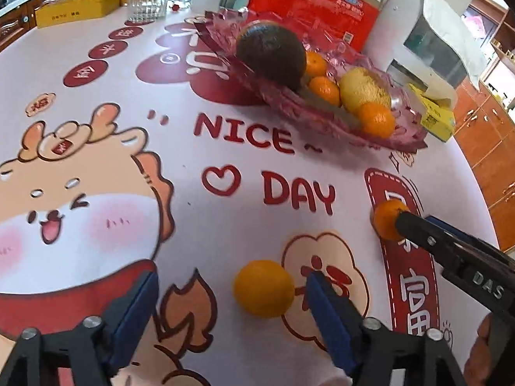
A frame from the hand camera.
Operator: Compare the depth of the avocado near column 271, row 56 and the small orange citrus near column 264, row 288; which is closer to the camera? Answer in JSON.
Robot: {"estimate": "small orange citrus"}
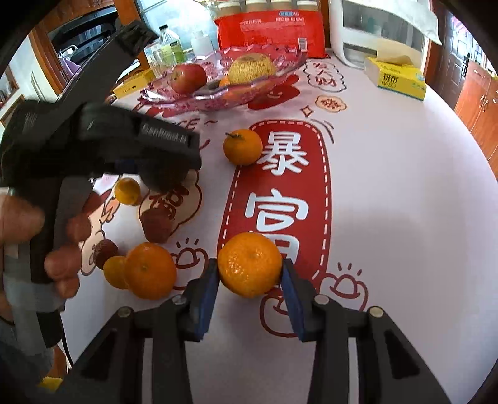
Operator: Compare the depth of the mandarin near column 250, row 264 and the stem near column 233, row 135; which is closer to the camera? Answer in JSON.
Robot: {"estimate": "mandarin"}
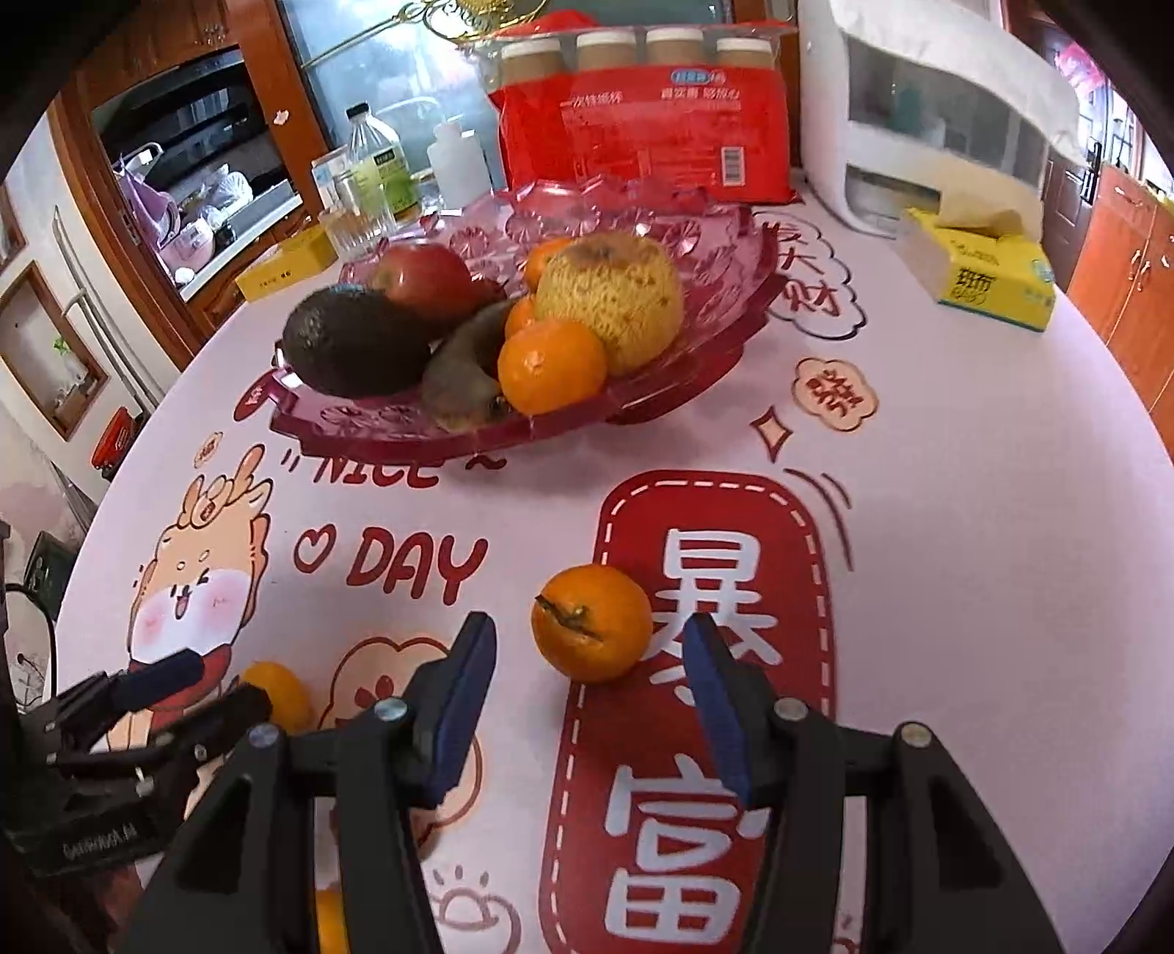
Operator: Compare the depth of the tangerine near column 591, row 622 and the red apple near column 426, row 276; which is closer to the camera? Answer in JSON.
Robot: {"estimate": "tangerine"}
